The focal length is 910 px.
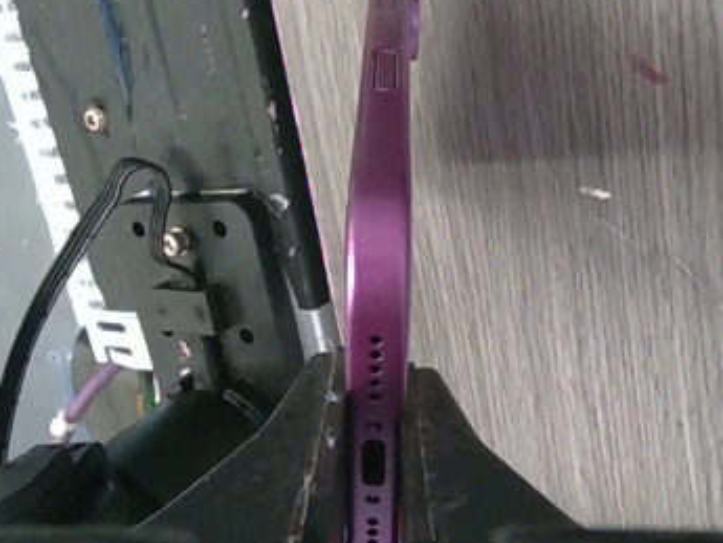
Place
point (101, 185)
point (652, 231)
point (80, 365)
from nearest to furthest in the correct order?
point (652, 231) < point (101, 185) < point (80, 365)

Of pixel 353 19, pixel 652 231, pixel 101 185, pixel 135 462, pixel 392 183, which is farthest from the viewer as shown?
pixel 101 185

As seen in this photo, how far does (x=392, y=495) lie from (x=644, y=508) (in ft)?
0.588

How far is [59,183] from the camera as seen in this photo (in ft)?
1.180

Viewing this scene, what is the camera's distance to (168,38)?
30.5 cm

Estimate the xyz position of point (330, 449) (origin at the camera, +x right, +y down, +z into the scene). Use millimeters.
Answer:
(-4, 21, 106)

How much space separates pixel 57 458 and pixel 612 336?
0.541 ft

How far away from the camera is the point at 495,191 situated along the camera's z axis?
0.852ft

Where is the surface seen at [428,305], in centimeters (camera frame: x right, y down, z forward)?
(2.1, 1.1, 28.8)

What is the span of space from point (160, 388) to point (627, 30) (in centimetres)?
22.9

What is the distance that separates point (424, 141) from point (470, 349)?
6.7 centimetres

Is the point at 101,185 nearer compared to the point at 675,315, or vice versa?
the point at 675,315

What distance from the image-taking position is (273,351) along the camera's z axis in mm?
320

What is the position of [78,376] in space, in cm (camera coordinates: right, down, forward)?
(-12.5, 4.6, 40.5)

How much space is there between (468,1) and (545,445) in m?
0.137

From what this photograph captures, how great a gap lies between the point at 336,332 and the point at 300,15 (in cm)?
10.8

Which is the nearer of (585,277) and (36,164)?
(585,277)

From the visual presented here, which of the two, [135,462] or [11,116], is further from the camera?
[11,116]

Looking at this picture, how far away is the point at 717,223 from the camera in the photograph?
0.227 metres

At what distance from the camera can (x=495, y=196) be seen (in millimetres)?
260

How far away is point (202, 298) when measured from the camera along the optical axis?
1.080ft

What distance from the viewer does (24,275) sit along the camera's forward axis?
0.398 meters

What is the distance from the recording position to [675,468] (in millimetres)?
261
